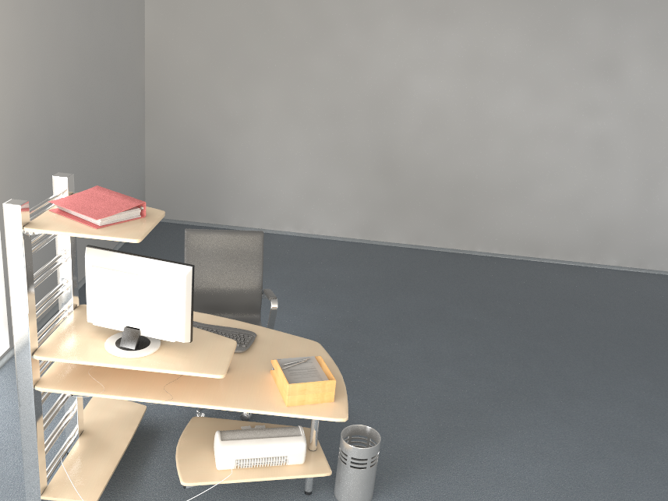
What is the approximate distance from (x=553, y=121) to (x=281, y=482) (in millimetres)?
4931

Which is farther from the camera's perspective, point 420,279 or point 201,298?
point 420,279

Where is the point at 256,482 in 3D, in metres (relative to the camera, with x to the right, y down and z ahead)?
(-0.42, 1.25, 3.68)

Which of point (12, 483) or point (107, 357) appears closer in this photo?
point (107, 357)

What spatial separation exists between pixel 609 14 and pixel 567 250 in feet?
7.96

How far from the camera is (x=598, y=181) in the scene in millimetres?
7257

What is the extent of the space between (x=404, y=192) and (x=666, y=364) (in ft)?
10.1

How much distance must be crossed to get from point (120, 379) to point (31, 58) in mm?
2536

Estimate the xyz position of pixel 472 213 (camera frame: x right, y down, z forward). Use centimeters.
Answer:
(149, -40, 743)

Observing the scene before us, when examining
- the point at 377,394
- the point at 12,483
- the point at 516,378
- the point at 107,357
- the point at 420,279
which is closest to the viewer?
the point at 107,357

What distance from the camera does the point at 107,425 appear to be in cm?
381

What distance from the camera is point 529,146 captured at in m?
7.16

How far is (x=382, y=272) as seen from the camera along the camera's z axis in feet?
22.3

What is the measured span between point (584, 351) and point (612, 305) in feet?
4.02

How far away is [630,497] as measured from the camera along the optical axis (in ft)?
12.7

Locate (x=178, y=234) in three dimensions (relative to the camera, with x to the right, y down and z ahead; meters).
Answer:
(-1.63, -0.17, 7.25)

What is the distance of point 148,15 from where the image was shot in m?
6.89

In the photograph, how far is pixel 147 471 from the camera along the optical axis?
12.1ft

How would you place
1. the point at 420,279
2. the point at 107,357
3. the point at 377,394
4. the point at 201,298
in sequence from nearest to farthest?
the point at 107,357, the point at 201,298, the point at 377,394, the point at 420,279

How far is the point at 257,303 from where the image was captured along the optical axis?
172 inches

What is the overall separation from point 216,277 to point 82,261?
2.10 metres

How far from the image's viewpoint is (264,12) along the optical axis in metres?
6.83

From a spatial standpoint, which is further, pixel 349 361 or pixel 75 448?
pixel 349 361
